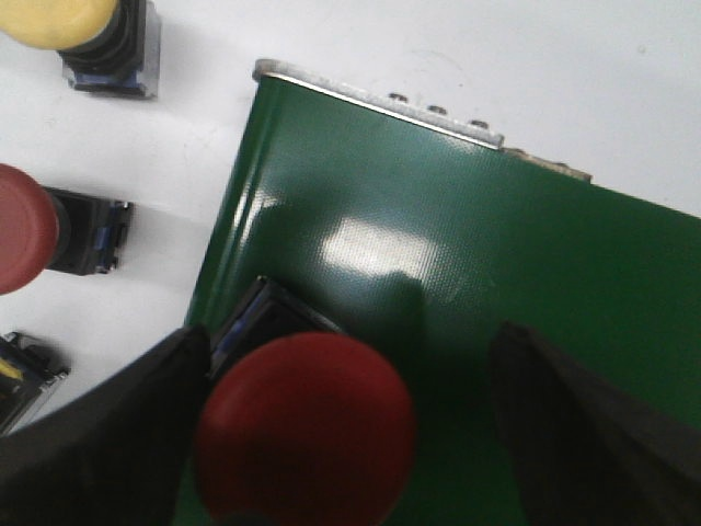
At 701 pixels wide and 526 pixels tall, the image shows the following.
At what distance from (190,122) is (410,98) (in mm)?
97

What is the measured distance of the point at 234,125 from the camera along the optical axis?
23.2 cm

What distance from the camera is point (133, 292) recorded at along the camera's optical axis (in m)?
0.230

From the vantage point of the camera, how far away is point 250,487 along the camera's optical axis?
0.101 metres

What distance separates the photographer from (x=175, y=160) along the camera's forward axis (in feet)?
0.755

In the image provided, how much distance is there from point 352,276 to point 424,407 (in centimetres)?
4.8

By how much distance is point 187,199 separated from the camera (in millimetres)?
231

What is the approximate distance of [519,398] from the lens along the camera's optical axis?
0.386 ft

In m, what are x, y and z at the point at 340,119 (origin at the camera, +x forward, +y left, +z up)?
(0.166, 0.004, 0.037)

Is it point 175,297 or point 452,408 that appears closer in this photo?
point 452,408

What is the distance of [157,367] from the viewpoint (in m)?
0.104

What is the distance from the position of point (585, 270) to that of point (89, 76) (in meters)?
0.187

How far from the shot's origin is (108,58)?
7.46 inches

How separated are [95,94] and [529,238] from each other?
0.182 metres

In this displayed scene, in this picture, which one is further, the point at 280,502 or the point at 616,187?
the point at 616,187

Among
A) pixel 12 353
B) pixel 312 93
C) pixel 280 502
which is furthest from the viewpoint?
pixel 12 353

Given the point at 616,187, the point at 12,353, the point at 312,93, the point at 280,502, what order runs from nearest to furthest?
1. the point at 280,502
2. the point at 312,93
3. the point at 12,353
4. the point at 616,187

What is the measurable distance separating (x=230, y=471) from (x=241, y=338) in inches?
1.97

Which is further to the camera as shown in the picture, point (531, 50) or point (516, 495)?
point (531, 50)

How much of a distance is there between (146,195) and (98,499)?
0.165 m

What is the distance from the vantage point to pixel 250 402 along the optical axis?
0.103m

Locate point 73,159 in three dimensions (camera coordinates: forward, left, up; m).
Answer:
(0.226, 0.116, 0.033)

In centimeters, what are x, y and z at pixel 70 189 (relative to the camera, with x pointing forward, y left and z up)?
(22.6, 11.7, 2.1)
